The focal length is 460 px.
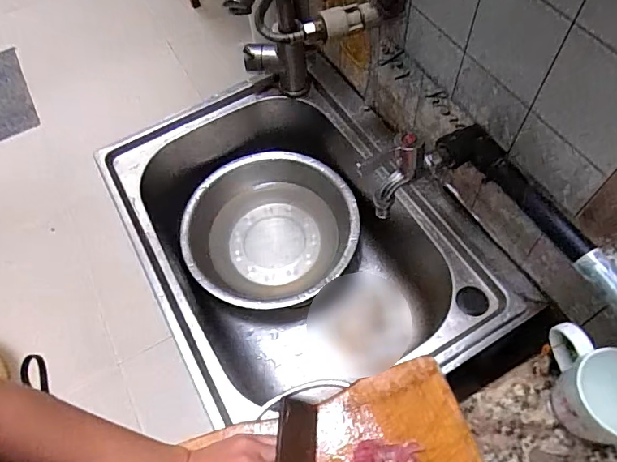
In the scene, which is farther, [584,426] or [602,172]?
[584,426]

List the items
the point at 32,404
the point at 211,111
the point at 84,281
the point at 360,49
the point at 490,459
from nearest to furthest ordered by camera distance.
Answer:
the point at 32,404
the point at 490,459
the point at 360,49
the point at 211,111
the point at 84,281

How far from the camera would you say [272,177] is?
0.81m

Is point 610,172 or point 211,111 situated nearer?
point 610,172

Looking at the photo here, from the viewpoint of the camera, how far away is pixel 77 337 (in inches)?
62.07

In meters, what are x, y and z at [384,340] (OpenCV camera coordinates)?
(0.115, 0.166, 0.697)

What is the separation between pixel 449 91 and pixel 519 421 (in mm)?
354

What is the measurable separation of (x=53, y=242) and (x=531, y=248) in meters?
1.60

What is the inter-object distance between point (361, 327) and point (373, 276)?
8.7 cm

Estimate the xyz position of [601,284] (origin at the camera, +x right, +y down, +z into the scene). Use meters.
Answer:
(0.258, 0.047, 0.406)

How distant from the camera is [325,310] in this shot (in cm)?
74.0

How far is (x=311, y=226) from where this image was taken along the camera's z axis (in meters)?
0.79

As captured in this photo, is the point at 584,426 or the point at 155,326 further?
the point at 155,326

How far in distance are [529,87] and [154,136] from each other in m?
0.52

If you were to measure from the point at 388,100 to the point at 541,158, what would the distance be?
0.826 ft

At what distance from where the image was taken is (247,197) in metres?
0.81

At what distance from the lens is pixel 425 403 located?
18.29 inches

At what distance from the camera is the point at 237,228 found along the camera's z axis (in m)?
0.79

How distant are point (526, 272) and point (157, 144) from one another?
544 millimetres

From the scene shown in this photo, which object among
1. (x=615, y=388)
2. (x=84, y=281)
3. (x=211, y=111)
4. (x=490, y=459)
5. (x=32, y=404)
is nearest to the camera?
(x=32, y=404)

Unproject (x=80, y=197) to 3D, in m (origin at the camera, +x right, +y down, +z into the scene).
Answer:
(-0.811, -0.120, 1.642)

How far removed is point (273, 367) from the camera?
0.70m

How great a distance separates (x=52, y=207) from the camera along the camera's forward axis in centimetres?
165.7
